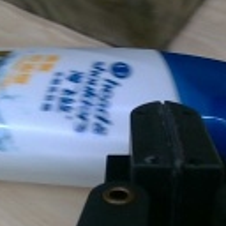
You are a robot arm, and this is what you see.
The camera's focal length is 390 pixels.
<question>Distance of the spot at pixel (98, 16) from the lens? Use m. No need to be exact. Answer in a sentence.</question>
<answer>The camera is separated from the spot at pixel (98, 16) by 0.18 meters.</answer>
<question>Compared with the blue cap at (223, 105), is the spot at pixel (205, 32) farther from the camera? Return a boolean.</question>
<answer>True</answer>
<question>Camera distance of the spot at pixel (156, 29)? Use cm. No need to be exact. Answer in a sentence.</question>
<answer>The estimated depth of the spot at pixel (156, 29) from the camera is 17 centimeters.</answer>
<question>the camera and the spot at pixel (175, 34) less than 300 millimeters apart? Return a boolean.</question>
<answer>True</answer>
